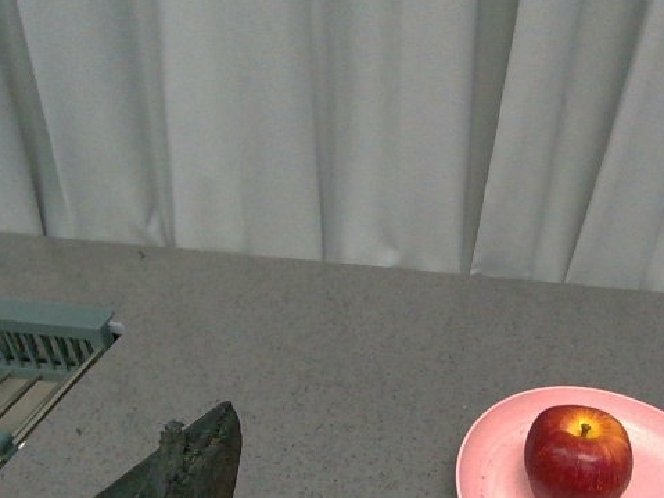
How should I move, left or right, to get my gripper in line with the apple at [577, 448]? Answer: Right, as far as I can tell.
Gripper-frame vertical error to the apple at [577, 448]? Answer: The gripper should go 0.202 meters down.
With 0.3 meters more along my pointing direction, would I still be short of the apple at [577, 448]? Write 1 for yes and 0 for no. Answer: 0
